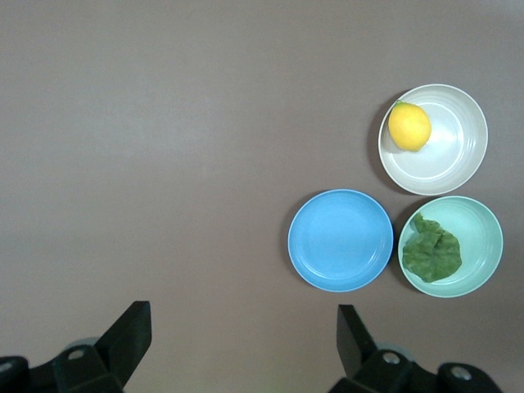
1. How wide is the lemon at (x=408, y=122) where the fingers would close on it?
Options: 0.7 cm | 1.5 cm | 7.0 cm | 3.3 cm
7.0 cm
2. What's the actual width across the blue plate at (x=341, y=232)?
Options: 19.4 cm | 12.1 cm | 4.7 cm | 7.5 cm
19.4 cm
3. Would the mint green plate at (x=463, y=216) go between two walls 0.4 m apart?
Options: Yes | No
Yes
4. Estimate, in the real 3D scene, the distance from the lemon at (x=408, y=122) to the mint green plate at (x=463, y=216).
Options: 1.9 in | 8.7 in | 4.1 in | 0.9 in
8.7 in
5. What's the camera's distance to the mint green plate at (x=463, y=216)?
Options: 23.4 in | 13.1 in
23.4 in
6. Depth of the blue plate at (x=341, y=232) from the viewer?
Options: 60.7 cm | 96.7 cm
60.7 cm
